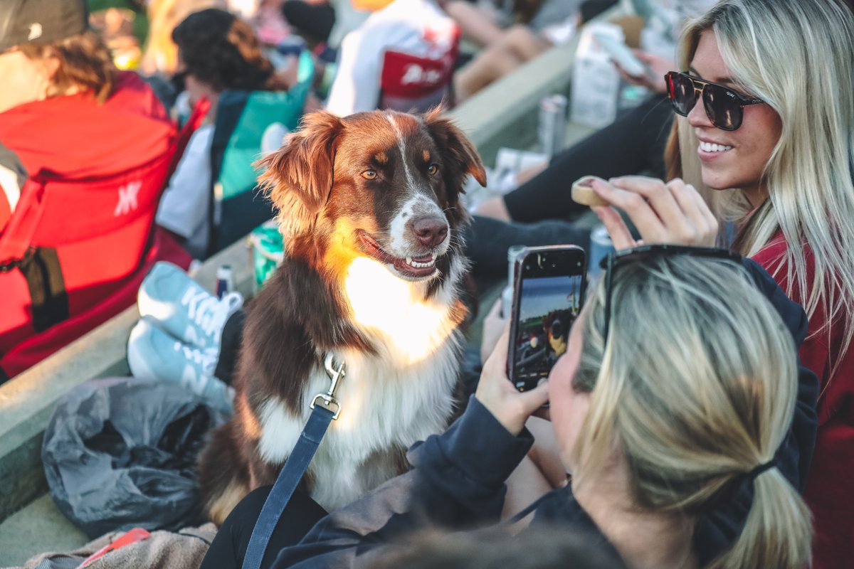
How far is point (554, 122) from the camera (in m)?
4.996
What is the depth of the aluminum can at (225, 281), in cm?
344.5
